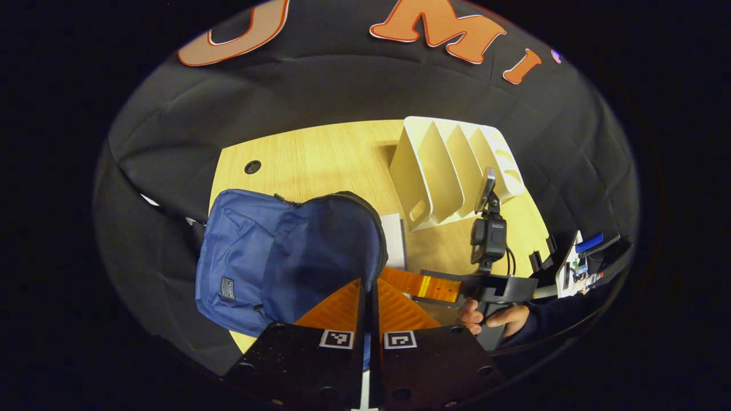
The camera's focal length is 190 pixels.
The light wooden table @ column 320, row 154 has a depth from the camera of 54 cm.
From the viewpoint of this photo, the point at column 273, row 121 is 47 cm away.
From where the picture was taken, the black cloth wall @ column 342, row 80 is about 39 cm away.
The straight-line distance between the point at column 325, row 171 and the light wooden table @ column 320, row 154 is 8 cm.
Measured from the camera, the point at column 310, row 326 is 7 cm away.
Comparing the point at column 262, row 111 with the point at column 266, row 249, the nearer to the camera is the point at column 266, row 249.
